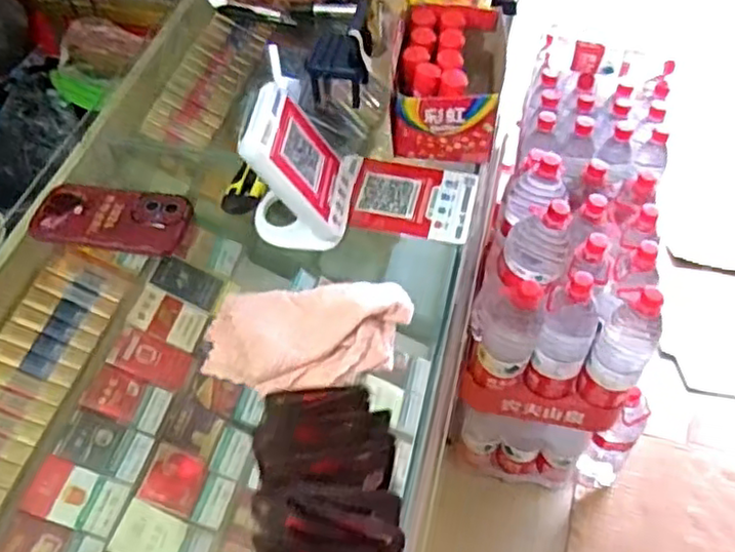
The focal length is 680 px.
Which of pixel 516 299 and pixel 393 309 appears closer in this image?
pixel 393 309

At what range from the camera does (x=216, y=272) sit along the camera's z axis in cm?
90.8

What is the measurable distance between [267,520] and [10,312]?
0.45 meters

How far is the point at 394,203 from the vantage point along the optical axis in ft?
2.58

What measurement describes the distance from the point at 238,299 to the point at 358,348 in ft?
0.44

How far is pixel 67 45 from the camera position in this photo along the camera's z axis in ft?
5.17

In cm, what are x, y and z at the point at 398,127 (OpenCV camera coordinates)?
(3.6, -16.8, 78.8)

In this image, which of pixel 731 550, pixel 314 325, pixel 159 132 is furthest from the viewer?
pixel 731 550

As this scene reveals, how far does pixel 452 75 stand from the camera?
2.556ft

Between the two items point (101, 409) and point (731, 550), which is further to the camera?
point (731, 550)

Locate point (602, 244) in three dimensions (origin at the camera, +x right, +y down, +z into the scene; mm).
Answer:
(365, -48, 1053)

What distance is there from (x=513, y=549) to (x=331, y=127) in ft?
3.22

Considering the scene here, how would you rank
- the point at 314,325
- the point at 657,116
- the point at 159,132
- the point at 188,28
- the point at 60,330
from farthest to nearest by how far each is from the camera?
1. the point at 657,116
2. the point at 188,28
3. the point at 159,132
4. the point at 60,330
5. the point at 314,325

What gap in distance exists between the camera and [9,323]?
74.6 centimetres

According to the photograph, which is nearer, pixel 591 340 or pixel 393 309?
pixel 393 309

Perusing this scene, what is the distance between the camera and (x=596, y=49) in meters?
1.24

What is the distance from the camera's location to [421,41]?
822mm

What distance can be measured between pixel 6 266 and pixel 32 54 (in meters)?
1.06

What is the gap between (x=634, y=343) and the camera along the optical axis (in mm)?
1101

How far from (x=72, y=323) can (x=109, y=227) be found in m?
0.12

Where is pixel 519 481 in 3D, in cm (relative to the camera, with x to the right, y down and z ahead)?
(34.3, 46.4, 151.1)

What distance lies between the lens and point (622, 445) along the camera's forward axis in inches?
53.79

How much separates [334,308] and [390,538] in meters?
0.26
